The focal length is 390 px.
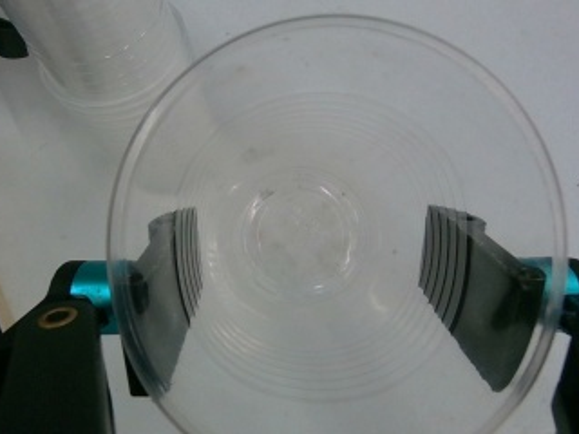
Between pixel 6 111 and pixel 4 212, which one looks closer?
pixel 4 212

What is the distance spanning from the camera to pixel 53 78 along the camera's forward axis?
17.1 cm

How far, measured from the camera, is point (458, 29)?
0.293 m

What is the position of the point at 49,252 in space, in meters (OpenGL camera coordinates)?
(-0.147, -0.022, -0.231)

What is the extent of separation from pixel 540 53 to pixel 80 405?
340 millimetres

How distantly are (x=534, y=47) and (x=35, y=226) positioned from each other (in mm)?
360

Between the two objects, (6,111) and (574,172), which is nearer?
(574,172)

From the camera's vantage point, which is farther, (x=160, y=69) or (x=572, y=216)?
(x=572, y=216)

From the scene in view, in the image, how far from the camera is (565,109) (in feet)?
0.867

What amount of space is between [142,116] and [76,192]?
9.7 centimetres

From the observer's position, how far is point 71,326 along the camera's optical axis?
60 millimetres

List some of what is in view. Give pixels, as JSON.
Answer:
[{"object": "single clear plastic cup", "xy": [337, 225]}]

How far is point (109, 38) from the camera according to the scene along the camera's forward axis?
152mm

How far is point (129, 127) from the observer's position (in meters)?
0.191

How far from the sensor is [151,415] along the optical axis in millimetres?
194

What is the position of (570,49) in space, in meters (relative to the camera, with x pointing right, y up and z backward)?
(0.196, 0.117, -0.284)

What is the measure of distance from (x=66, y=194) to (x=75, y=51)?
0.406 feet

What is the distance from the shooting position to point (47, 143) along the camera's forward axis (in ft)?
0.867
